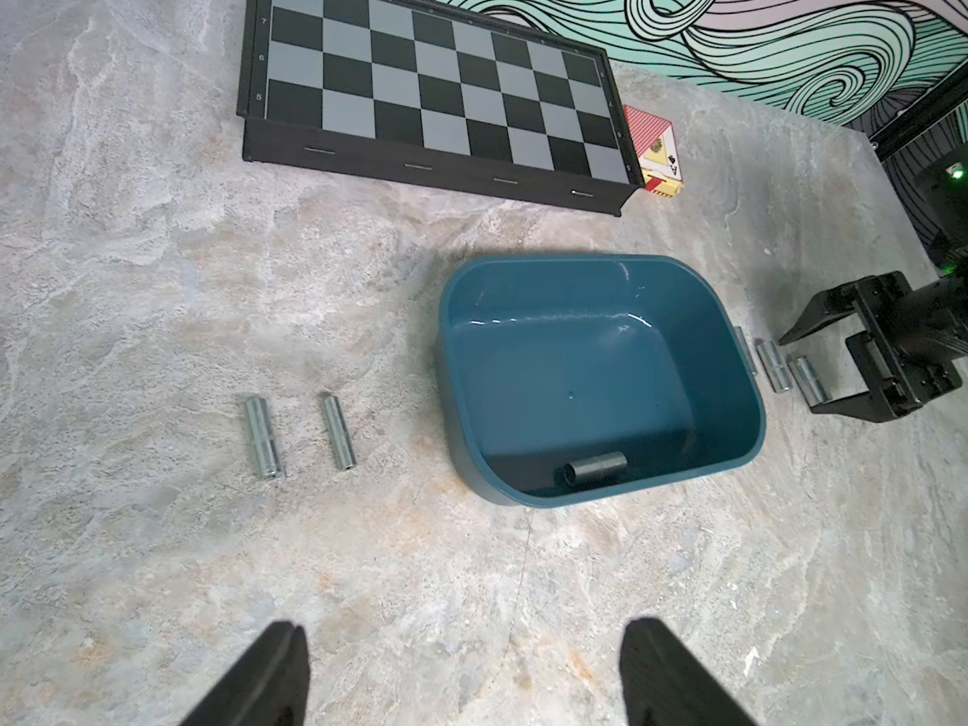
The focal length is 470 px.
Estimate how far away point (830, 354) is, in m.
0.495
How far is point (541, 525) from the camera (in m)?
0.334
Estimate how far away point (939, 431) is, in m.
0.503
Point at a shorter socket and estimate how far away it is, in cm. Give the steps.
Position in the image: (336, 427)
Edges: (327, 393), (348, 469)
Size in pixels = sqrt((348 - 327)^2 + (469 - 393)^2) = 79 px
True size ≈ 4.8 cm
Distance = focal length * true size / size in pixels = 470 * 4.8 / 79 = 28.6 cm
